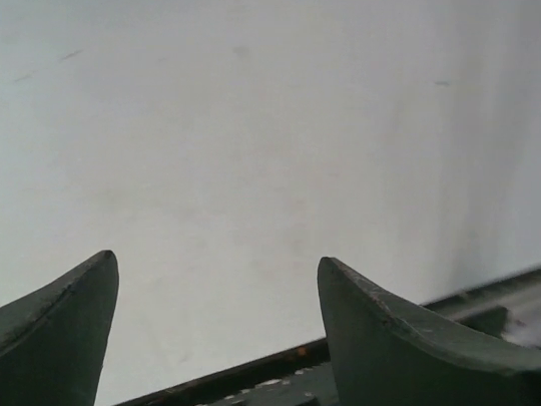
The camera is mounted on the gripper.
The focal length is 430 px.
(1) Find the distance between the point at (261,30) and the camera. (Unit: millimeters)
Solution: ~331 millimeters
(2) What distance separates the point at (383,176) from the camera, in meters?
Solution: ~0.443 meters
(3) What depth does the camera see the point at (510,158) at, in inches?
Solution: ~22.4 inches
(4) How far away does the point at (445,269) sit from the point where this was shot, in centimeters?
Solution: ~54.2 centimeters
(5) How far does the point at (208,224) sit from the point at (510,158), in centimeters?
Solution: ~41.9 centimeters
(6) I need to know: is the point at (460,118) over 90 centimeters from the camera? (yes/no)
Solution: no
